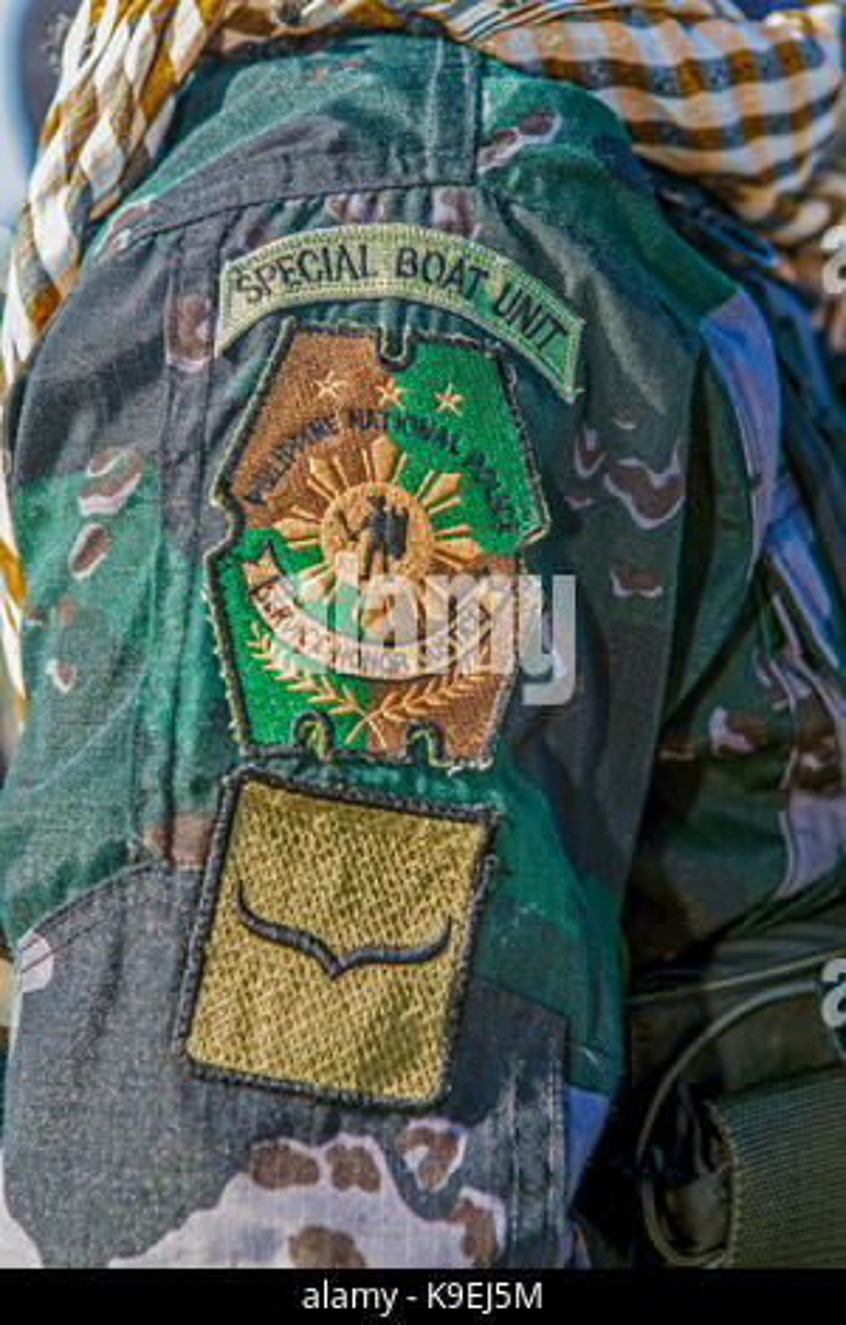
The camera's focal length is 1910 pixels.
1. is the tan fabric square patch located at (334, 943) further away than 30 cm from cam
Yes.
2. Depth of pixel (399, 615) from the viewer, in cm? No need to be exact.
44 cm.
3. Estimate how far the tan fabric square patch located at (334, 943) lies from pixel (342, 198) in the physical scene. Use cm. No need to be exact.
18 cm.
